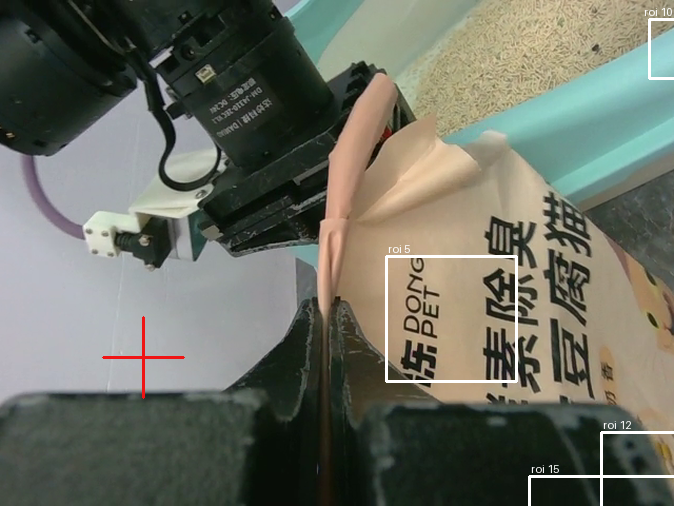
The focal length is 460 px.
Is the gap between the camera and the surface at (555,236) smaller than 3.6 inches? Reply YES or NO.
NO.
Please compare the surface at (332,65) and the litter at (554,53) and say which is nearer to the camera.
litter at (554,53)
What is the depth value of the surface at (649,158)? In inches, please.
9.9
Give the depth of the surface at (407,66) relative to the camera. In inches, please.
22.1
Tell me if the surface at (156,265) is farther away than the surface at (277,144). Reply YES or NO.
YES.
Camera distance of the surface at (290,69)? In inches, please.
7.1
